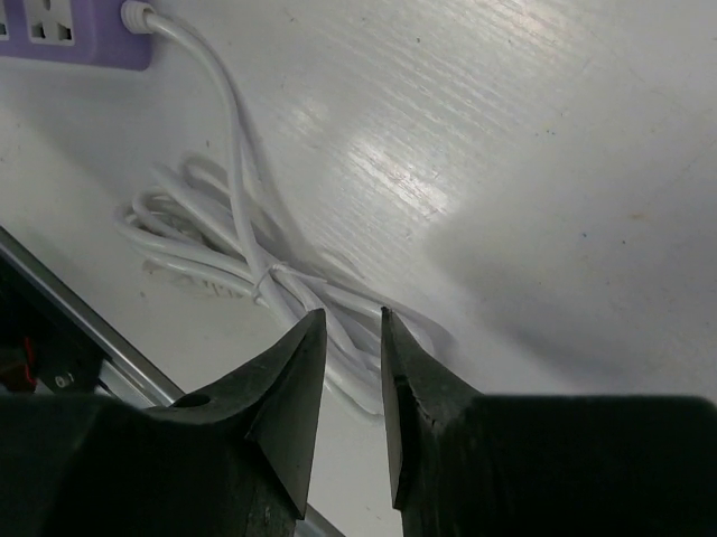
Check which of point [438, 172] and point [11, 373] is farther from the camera.
point [11, 373]
Please report the distance between the lens and point [537, 269]. Report lengths in centimetres. Just the number.
18.1
How far does the camera sit from point [553, 131]? Report lengths in centimetres. Just the number.
16.4
Where along the depth axis is point [520, 77], counting from the camera? Report lengths in centimetres. Just the number.
16.4
Less than 21 centimeters between the lens and point [534, 44]? Yes or no?
Yes
